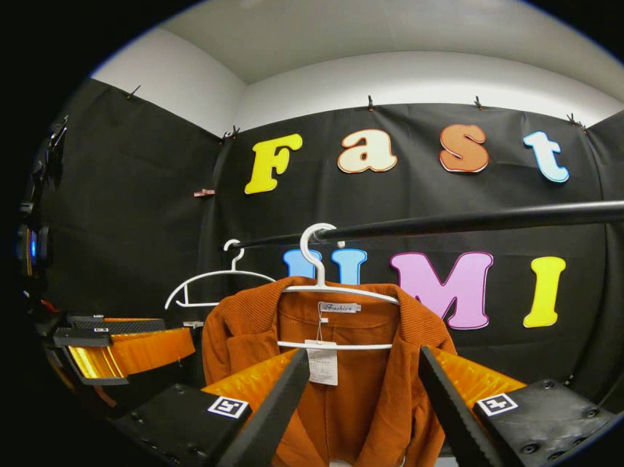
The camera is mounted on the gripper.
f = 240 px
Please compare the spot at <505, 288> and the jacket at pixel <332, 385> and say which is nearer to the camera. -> the jacket at pixel <332, 385>
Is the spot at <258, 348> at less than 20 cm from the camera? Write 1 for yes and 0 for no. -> 0
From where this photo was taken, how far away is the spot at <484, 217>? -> 14 cm
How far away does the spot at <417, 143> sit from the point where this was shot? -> 78 cm
